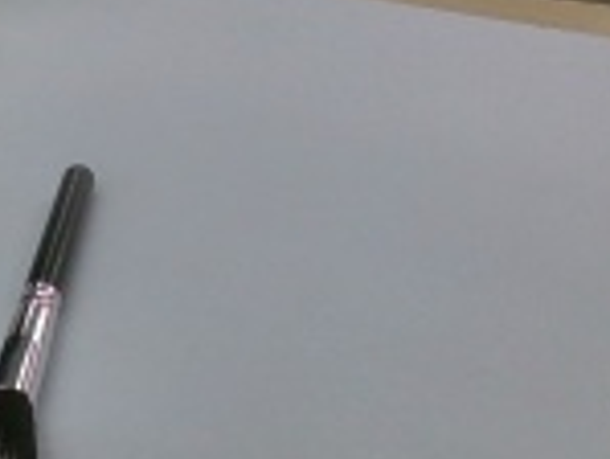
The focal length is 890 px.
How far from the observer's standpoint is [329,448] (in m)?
0.23

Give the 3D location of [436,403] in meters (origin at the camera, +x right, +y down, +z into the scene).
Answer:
(0.032, 0.045, 0.244)

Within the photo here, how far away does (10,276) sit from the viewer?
27.3 cm

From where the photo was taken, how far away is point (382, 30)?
455 millimetres

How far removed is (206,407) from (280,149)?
140 mm

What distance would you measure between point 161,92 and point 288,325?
6.37 inches

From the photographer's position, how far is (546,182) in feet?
1.11

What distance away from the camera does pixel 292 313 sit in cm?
27.0

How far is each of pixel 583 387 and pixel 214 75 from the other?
21.7 centimetres

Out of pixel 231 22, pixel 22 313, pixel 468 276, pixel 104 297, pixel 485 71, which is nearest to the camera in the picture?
pixel 22 313

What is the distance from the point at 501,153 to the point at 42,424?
20.6 cm

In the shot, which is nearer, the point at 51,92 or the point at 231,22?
the point at 51,92

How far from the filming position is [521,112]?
1.266 feet

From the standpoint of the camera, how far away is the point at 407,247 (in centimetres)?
30.1

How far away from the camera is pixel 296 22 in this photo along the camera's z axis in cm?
46.2

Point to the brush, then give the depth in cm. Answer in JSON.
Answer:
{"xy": [22, 329], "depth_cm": 24.2}

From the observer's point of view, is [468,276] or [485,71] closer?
[468,276]

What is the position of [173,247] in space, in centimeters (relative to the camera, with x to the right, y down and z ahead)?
(-4.4, 0.6, 29.2)
